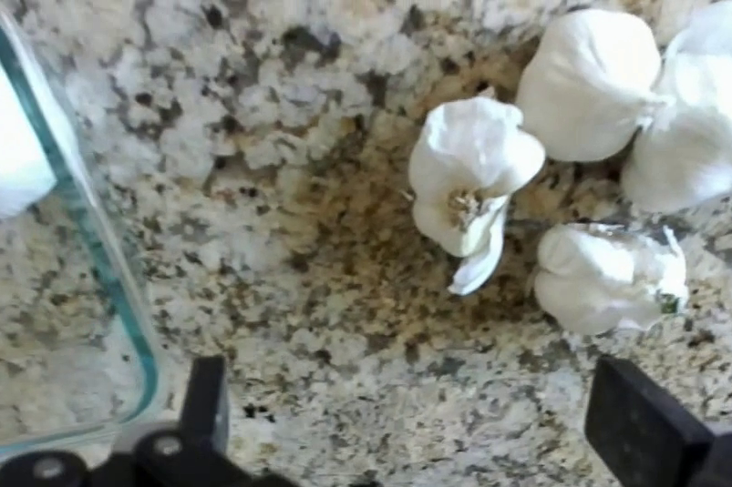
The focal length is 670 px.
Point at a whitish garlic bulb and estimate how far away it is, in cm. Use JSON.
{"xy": [613, 274], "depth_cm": 23.8}
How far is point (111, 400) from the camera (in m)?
0.320
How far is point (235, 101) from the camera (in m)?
0.253
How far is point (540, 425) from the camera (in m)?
0.315
